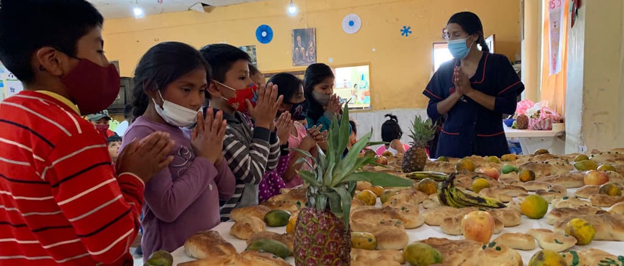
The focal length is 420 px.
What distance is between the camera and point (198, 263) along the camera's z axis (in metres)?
1.26

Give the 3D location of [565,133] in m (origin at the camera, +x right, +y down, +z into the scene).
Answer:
(2.83, 0.00, 4.68)

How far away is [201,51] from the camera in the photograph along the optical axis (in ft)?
8.07

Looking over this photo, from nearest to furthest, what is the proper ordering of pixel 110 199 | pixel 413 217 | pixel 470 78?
pixel 110 199 < pixel 413 217 < pixel 470 78

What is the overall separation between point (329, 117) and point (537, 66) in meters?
4.89

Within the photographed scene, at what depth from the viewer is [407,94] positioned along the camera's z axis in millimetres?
8695

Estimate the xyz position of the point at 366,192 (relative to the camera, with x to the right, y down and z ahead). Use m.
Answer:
(0.27, 0.30, 2.12)

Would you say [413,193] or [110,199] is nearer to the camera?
[110,199]

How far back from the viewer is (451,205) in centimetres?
189

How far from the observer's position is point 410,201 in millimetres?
1994

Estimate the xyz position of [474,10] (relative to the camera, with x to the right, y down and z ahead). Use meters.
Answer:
(3.11, -2.34, 8.04)

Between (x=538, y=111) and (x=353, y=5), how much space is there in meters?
4.81

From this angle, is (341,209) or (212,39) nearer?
(341,209)

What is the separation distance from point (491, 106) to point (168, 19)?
8.85 m

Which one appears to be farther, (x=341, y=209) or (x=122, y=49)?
(x=122, y=49)

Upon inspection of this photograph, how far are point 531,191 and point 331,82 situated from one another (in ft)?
6.43

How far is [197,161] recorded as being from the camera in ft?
5.82

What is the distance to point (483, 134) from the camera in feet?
11.1

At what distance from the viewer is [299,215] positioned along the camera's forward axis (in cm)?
121

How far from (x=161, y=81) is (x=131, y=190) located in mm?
738

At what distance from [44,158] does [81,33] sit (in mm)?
417

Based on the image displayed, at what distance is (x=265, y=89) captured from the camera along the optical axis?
229 centimetres

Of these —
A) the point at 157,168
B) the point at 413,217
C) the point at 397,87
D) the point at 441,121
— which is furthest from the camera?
the point at 397,87
